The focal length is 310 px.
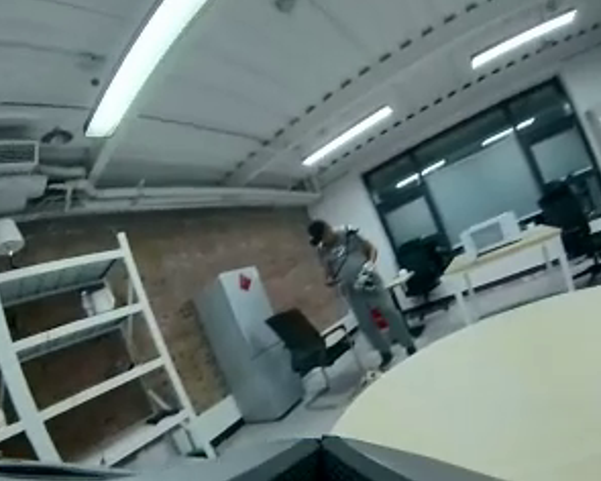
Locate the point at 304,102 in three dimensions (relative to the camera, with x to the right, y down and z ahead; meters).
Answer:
(0.030, -1.450, 3.189)

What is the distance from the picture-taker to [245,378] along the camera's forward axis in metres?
2.741

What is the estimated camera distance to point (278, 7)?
1.848 m

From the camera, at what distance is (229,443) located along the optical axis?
8.058 feet

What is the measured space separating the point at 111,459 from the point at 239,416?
1.604m

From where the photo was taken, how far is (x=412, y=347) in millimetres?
2757

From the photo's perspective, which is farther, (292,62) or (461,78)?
(461,78)

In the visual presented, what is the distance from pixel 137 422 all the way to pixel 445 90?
524.5 cm

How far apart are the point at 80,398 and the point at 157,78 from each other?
2.001m

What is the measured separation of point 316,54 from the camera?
2523 mm

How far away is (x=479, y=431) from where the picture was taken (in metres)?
0.407

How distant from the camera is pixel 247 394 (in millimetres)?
2752

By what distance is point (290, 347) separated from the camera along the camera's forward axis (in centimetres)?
268.2

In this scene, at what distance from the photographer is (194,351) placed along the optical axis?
2872mm

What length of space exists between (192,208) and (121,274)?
4.118 ft

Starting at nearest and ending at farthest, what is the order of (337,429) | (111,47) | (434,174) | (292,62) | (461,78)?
(337,429), (111,47), (292,62), (461,78), (434,174)

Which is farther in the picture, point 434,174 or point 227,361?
point 434,174

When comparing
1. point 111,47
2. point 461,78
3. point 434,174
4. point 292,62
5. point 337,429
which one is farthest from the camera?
point 434,174

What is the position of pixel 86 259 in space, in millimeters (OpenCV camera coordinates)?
(-1452, 90, 1895)

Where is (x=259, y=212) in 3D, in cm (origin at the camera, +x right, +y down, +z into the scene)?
(-60.3, -41.3, 460.4)

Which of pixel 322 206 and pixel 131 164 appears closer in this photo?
pixel 131 164

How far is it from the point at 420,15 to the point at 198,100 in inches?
80.08

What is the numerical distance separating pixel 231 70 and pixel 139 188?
1.295m
